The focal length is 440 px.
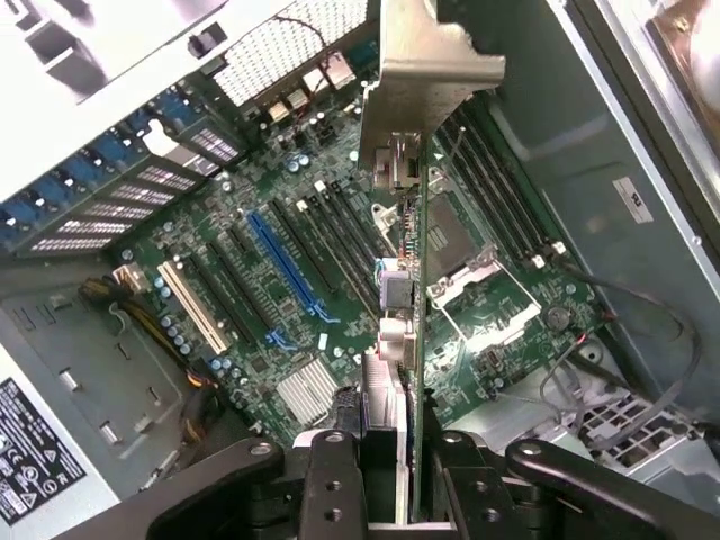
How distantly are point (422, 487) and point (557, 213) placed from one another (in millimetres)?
308

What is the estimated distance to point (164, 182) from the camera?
1.020ft

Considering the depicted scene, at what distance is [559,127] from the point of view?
0.944ft

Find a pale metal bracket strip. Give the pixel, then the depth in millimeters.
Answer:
[425, 66], 79 millimeters

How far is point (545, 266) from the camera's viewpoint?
374mm

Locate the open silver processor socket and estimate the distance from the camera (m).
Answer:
(473, 270), 0.367 m

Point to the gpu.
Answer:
(412, 281)

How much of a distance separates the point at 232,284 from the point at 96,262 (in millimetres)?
107

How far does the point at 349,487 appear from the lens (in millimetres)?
85

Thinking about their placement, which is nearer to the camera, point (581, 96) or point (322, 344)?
point (581, 96)

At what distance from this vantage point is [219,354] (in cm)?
37.5

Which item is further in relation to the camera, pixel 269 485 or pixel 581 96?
pixel 581 96

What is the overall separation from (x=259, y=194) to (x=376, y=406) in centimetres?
27.1

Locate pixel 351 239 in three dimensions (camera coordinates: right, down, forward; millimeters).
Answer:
(-6, -30, 364)

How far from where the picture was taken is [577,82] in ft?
0.777

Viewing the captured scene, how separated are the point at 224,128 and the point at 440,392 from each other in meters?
0.270

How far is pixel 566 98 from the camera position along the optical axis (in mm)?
259

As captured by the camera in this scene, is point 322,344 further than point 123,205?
Yes

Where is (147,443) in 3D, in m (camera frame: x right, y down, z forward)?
(-0.135, 0.108, 0.281)

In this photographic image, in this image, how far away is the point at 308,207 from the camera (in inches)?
14.19
